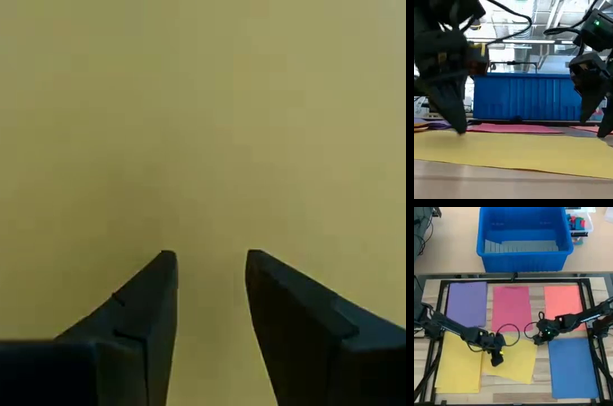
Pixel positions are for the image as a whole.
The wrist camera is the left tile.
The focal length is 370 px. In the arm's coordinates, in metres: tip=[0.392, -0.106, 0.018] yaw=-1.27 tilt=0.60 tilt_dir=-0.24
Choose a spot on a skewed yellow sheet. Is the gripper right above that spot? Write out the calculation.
Skewed yellow sheet: pixel (44, 135)
Where the gripper would land: (201, 269)
Gap right in the picture ~ -0.050 m
Gap up in the picture ~ 0.040 m
Picture right, in the arm's axes = (cos(yaw), sin(yaw)) = (cos(-1.27), sin(-1.27)) = (0.296, -0.955)
Picture up, in the arm's axes = (-sin(yaw), cos(yaw)) = (0.955, 0.296)
Move = gap right * picture right + gap up * picture up = -0.050 * (0.296, -0.955) + 0.040 * (0.955, 0.296) = (0.023, 0.060) m
New position = tip + move = (0.392, -0.106) + (0.023, 0.060) = (0.415, -0.046) m
Length of the move = sqrt(0.023**2 + 0.060**2) = 0.064 m
Lined up (within 0.02 m)? 0.064 >= 0.02, so no
